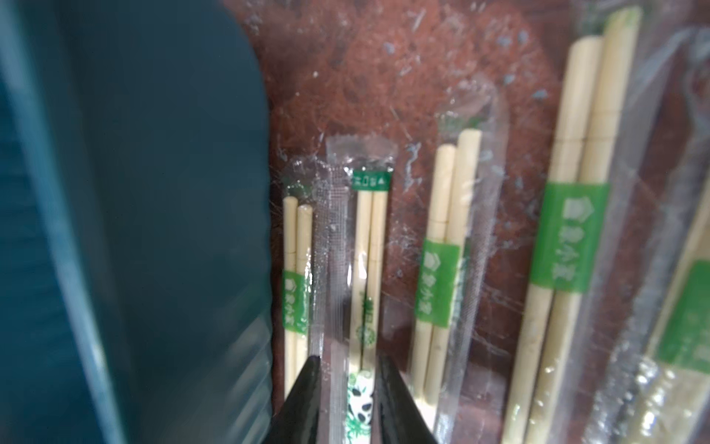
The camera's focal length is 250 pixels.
pixel (602, 176) further from lens than pixel (334, 330)
No

Depth reading at pixel (317, 401)? Answer in a sentence.
The camera is 8.4 cm from pixel (317, 401).

camera to pixel (399, 287) distance pls
Tell me briefly.
About 8.8 cm.

How far is pixel (591, 250) from me, looking through this camera? Answer in a sentence.
The camera is 6.5 cm from pixel (591, 250).

How far from the camera would you say pixel (521, 95) is? Tell me briefly.
Maybe 6.4 cm.

